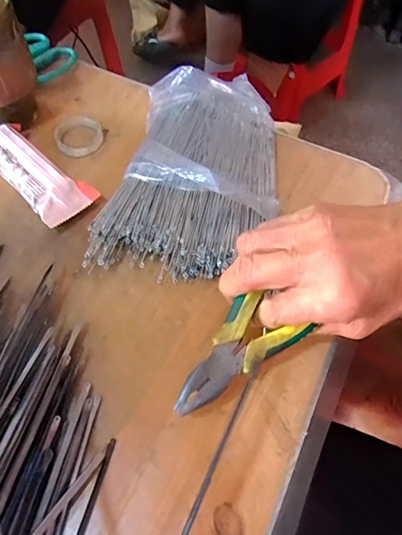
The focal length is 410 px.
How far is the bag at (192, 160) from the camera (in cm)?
37.1
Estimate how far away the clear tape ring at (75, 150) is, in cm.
40.7
